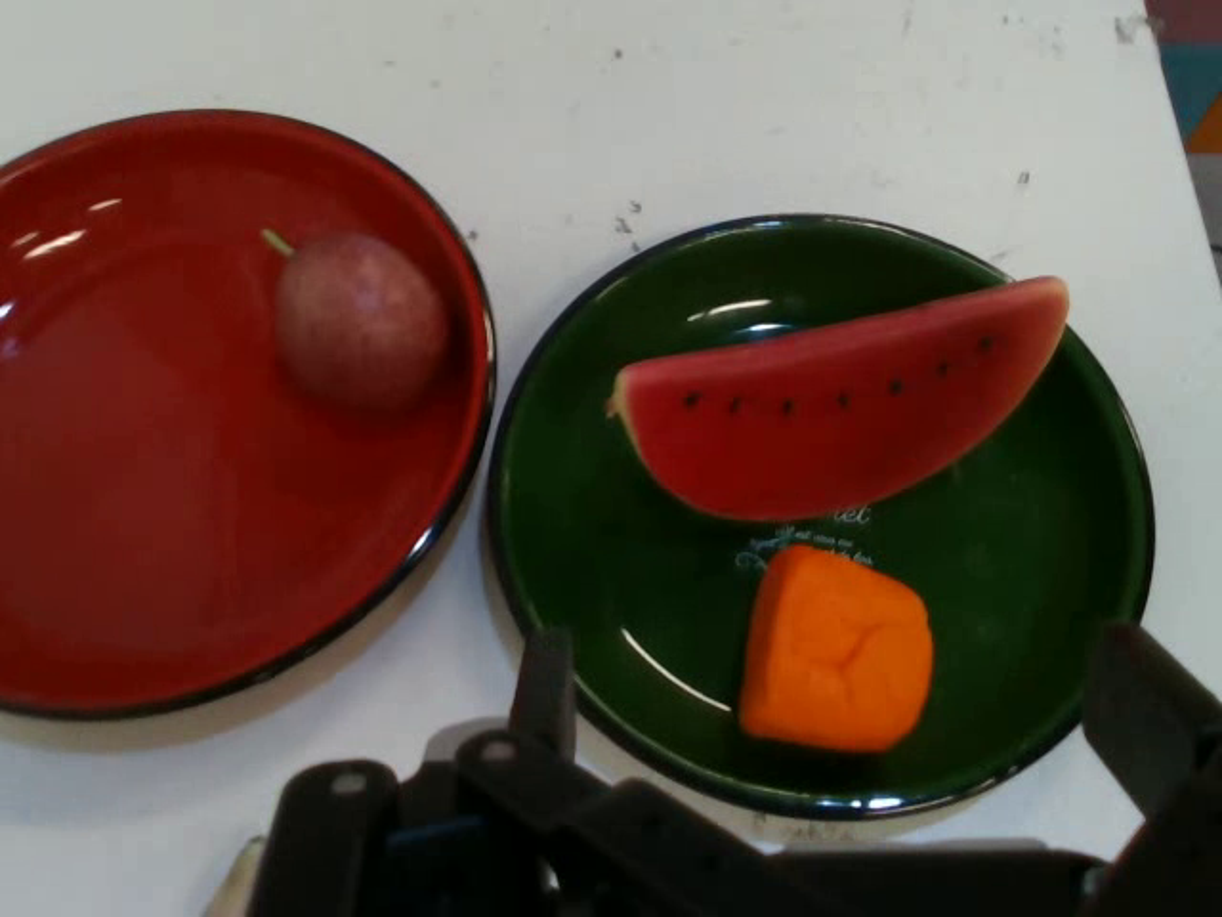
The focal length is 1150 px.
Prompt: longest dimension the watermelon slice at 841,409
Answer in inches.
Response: about 5.5 in

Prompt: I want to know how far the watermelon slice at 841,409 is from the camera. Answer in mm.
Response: about 381 mm

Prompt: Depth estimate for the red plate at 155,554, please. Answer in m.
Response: about 0.424 m

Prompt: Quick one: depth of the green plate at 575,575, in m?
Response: about 0.410 m

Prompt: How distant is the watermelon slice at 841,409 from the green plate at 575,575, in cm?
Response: about 11.0 cm

